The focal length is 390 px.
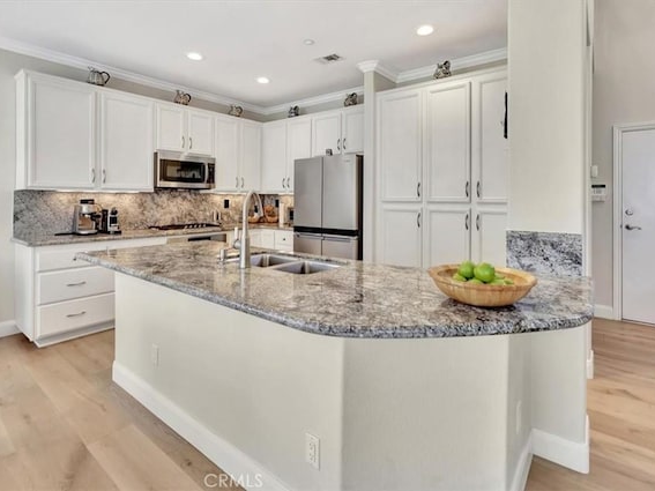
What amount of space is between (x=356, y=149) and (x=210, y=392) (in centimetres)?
336

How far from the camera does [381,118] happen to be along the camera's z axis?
406 centimetres

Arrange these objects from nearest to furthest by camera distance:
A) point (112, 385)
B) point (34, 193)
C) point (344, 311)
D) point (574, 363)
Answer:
point (344, 311), point (574, 363), point (112, 385), point (34, 193)

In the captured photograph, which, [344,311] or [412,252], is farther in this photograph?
[412,252]

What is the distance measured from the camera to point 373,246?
4156 millimetres

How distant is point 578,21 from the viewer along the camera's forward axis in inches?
67.9

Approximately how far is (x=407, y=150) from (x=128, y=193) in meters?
3.07

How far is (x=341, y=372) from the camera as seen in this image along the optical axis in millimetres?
1317

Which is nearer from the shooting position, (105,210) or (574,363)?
(574,363)

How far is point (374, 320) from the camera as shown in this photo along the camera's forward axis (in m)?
1.15

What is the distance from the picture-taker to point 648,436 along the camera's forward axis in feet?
6.76

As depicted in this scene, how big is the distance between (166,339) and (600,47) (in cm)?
484

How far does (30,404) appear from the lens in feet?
7.84

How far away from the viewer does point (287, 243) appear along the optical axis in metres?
5.00

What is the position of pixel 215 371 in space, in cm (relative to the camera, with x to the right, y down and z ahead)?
(-53, 59, 185)

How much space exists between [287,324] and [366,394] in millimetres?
407

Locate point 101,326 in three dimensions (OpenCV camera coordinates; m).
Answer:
(-2.15, 0.77, 3.73)

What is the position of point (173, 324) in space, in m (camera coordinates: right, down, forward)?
(-0.82, 0.42, 2.09)

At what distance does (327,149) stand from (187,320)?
3197mm

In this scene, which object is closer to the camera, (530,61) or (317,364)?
(317,364)

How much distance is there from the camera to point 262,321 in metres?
1.60

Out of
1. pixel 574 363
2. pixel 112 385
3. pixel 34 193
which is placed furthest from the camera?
pixel 34 193

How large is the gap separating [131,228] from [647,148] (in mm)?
5445
